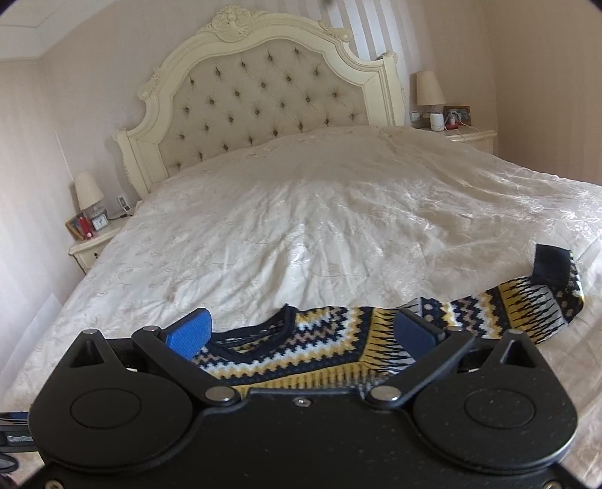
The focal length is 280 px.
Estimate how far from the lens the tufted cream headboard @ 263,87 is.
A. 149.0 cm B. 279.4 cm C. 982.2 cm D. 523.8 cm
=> A.
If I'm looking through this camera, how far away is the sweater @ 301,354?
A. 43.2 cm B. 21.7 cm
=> A.
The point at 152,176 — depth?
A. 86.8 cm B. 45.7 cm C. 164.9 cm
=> C.
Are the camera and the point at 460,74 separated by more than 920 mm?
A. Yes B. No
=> A.
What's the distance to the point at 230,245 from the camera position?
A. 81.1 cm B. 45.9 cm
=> A.
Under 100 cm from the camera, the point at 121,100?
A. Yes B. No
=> B.
